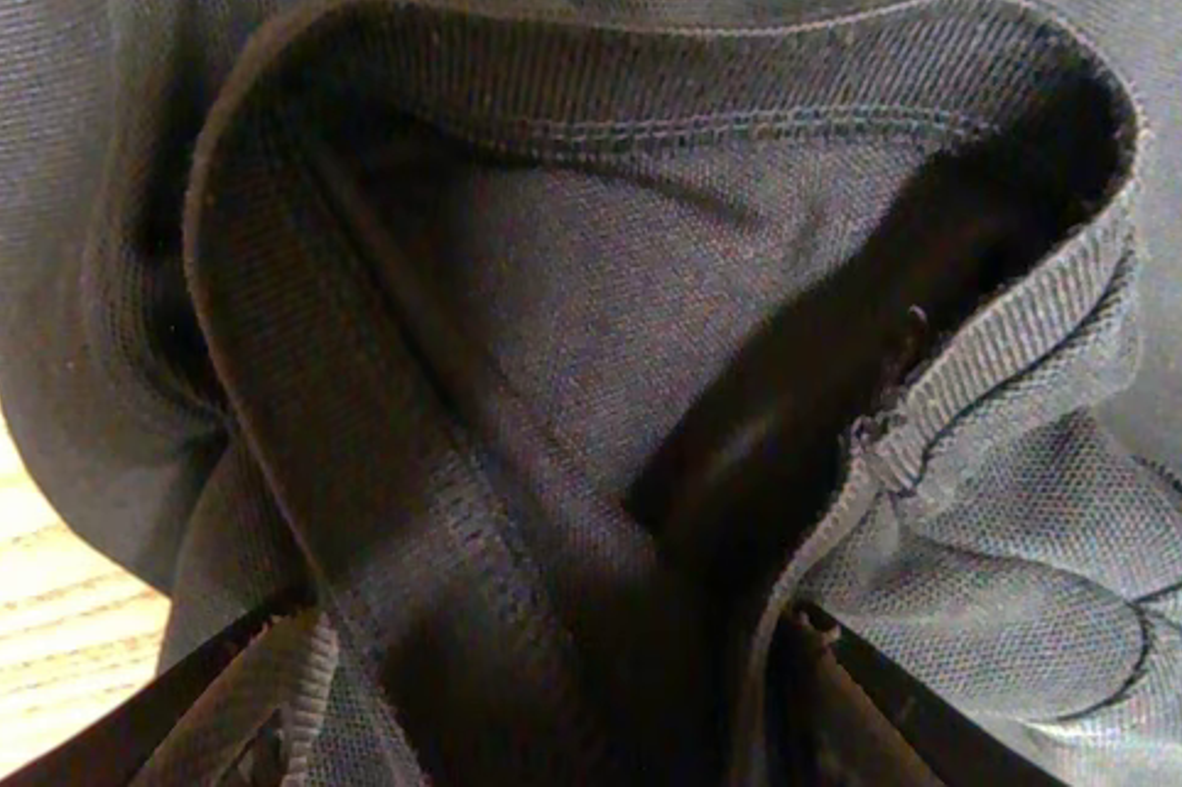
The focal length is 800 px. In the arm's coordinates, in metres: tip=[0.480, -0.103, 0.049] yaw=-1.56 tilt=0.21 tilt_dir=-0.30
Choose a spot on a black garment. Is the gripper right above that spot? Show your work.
Black garment: at (550, 263)
Spot straight below the gripper: (525, 462)
Gap right in the image: about 0.003 m
Gap up in the image: about 0.040 m
Image right, in the arm's axes = (cos(yaw), sin(yaw)) = (cos(-1.56), sin(-1.56)) = (0.011, -1.000)
Image up, in the arm's axes = (-sin(yaw), cos(yaw)) = (1.000, 0.011)
Move = gap right * image right + gap up * image up = 0.003 * (0.011, -1.000) + 0.040 * (1.000, 0.011) = (0.040, -0.003) m
New position = tip + move = (0.480, -0.103) + (0.040, -0.003) = (0.520, -0.106) m
Length of the move = sqrt(0.040^2 + (-0.003)^2) = 0.040 m
Lined up (within 0.02 m)? 0.040 >= 0.02, so no
